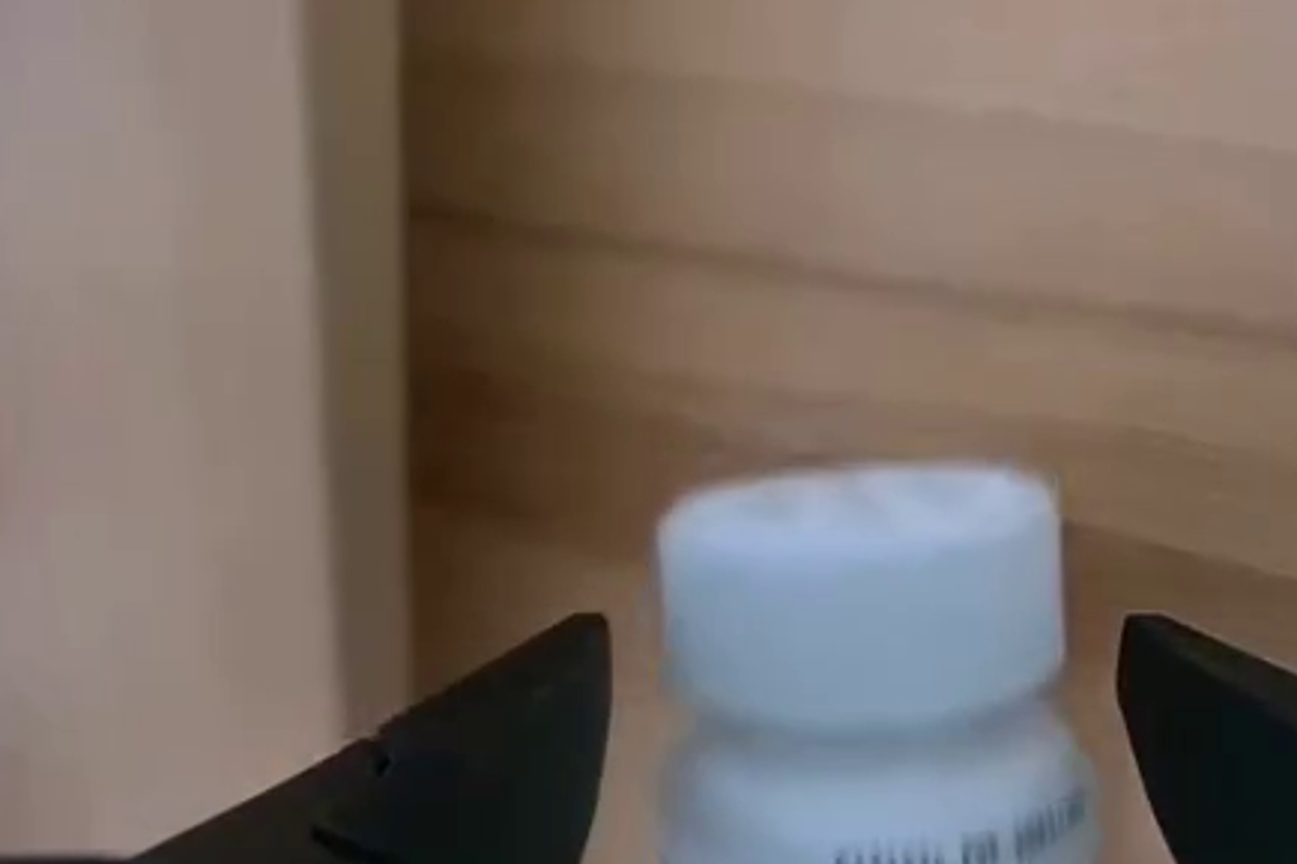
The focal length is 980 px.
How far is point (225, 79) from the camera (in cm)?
9.8
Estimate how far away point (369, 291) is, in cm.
10.7
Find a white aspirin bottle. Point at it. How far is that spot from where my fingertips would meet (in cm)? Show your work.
Where the fingertips would meet: pixel (878, 653), depth ≈ 10.9 cm
White aspirin bottle: pixel (883, 817), depth ≈ 9.5 cm
Forward = object depth − fingertip depth = 9.5 − 10.9 = -1.4 cm
Right of the fingertips ≈ -0.1 cm
Down from the fingertips ≈ 1.4 cm
Straight-line distance = √(forward² + right² + down²) = √((-1.4)² + (-0.1)² + 1.4²) = 2.0 cm
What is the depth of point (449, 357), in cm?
15.3
